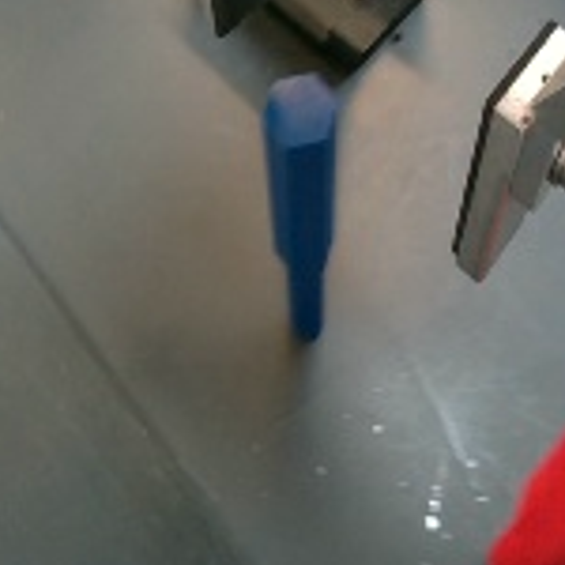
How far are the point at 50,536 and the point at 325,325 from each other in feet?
0.398

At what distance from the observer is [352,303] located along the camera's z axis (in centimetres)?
25.8

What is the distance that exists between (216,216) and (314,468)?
10.1 centimetres

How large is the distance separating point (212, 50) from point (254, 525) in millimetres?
191

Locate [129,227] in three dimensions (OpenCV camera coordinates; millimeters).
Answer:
(-71, -20, 280)

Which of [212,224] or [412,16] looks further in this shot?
[412,16]

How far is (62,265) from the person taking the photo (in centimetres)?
27.4

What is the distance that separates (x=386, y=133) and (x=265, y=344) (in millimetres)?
104

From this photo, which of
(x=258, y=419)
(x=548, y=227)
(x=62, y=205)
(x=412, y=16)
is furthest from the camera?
(x=412, y=16)

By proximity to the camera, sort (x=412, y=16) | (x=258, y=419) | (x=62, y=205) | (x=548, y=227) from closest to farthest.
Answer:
1. (x=258, y=419)
2. (x=548, y=227)
3. (x=62, y=205)
4. (x=412, y=16)

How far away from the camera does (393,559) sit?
218 millimetres

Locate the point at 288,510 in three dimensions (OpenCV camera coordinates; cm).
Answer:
(0.3, 6.4, 22.7)

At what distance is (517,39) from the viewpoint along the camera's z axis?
1.022ft

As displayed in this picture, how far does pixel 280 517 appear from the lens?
226 mm

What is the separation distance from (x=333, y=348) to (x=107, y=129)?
14.7 centimetres

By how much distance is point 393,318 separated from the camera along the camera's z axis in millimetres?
254

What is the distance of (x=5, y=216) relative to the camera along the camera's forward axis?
0.287 meters

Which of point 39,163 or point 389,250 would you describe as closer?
point 389,250

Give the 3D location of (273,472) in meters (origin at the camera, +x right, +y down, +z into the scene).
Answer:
(-0.003, 0.055, 0.233)

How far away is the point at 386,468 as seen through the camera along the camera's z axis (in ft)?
0.755

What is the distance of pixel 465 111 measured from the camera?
0.967ft

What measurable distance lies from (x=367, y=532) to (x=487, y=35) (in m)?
0.212

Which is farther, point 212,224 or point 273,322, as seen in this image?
point 212,224
